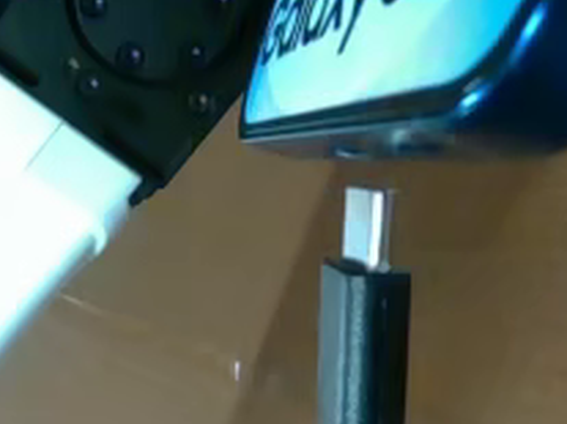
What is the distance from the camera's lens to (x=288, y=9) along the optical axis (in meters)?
0.10

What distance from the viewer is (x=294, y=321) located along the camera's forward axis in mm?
932

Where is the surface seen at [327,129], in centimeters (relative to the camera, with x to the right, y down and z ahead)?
(0.4, -0.7, 7.2)

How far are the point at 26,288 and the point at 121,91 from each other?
5.7cm

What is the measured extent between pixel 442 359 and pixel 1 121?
446mm

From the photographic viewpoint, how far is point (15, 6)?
0.675 feet

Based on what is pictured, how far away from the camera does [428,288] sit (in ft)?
2.21

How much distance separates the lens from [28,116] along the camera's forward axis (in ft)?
0.70

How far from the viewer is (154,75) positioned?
0.21 m

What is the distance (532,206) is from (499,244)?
3.6 centimetres

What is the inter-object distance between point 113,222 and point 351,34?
16.0cm

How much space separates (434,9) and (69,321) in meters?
0.95

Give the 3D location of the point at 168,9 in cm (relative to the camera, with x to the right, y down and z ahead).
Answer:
(-2.5, -4.6, 20.4)

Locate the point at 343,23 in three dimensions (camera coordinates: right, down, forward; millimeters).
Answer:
(5, -16, 77)

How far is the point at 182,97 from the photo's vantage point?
8.46 inches

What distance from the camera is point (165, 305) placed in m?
0.98

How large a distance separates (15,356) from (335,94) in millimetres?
936

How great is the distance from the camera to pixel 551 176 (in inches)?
22.61
